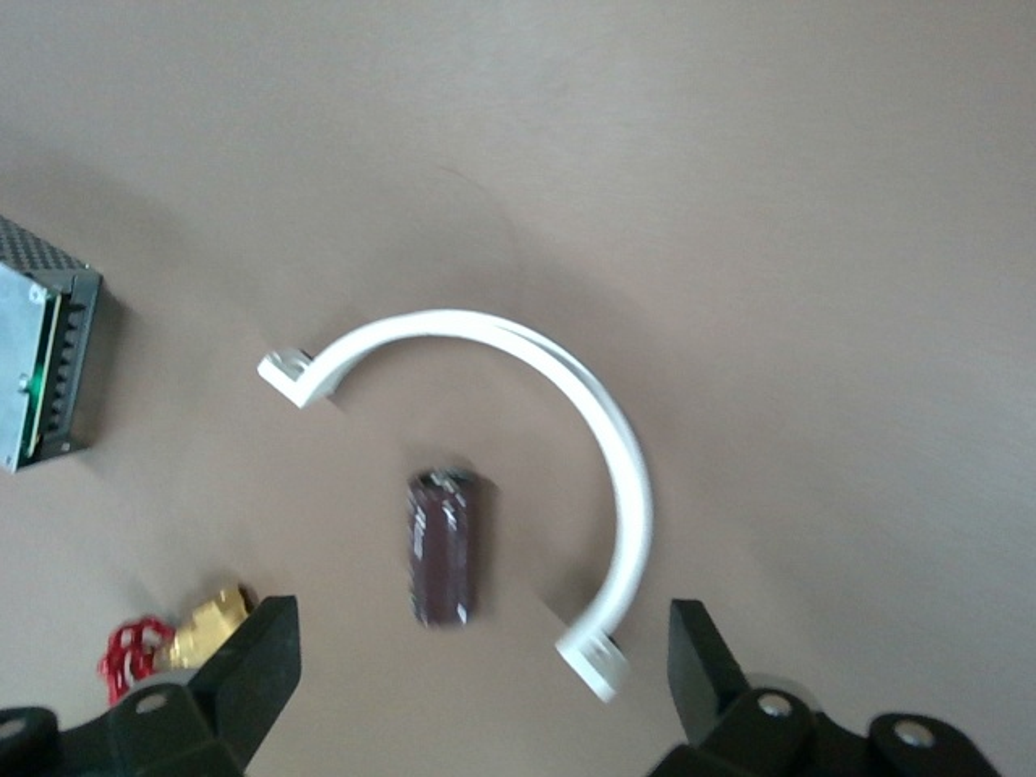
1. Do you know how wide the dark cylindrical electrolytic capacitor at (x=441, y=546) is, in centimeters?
2.9 centimeters
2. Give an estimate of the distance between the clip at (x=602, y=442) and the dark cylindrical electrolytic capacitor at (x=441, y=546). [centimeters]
8.2 centimeters
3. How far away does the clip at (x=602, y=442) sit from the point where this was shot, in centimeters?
23.0 centimeters
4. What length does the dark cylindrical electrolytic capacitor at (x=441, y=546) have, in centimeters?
6.6 centimeters
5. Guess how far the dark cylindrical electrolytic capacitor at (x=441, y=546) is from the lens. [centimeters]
25.8 centimeters
